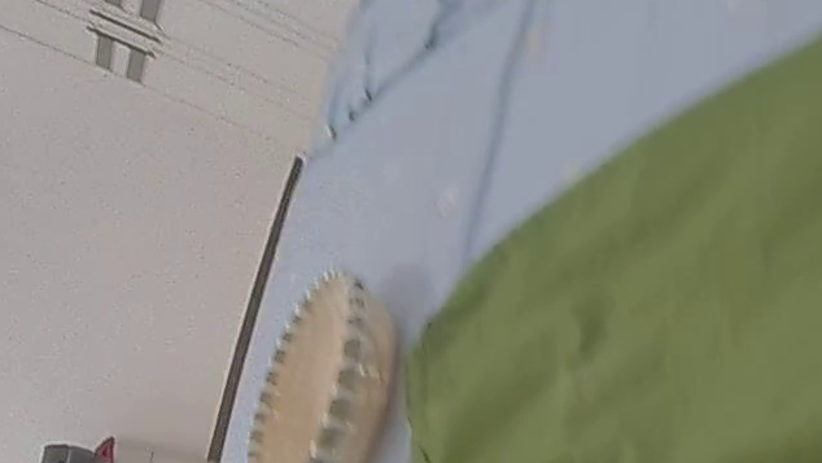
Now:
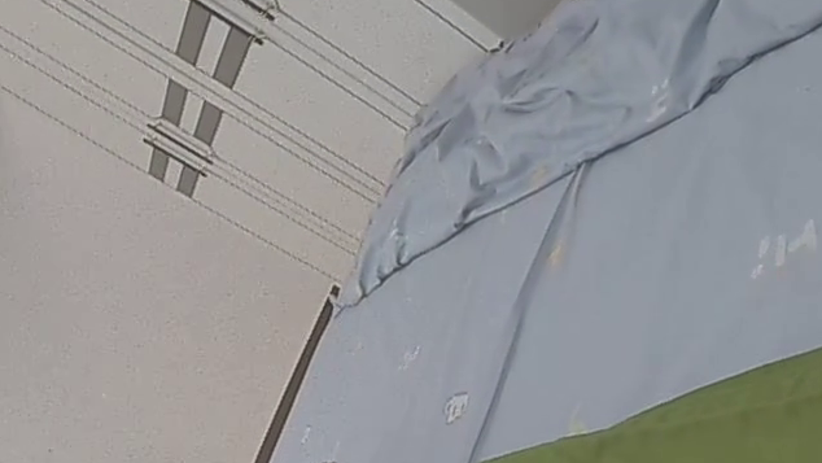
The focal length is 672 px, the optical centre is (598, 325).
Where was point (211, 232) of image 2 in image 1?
[166, 115]
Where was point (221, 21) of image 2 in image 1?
out of view
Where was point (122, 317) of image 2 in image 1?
[87, 218]
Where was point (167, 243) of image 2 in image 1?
[122, 133]
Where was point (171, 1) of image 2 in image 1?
out of view
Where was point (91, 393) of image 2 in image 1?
[67, 300]
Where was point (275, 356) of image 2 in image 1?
[245, 236]
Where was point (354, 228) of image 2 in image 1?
[313, 90]
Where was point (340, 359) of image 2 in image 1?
[318, 200]
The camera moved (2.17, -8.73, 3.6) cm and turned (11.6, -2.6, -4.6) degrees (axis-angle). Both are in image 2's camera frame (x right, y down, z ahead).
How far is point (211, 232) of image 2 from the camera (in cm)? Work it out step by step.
Match in image 1: (166, 115)
Lens distortion: too large to triangulate
Depth by eye ≈ 293.3 cm
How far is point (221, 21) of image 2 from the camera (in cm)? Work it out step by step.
Match in image 1: out of view, so can't triangulate
Depth by eye ≈ 142.3 cm
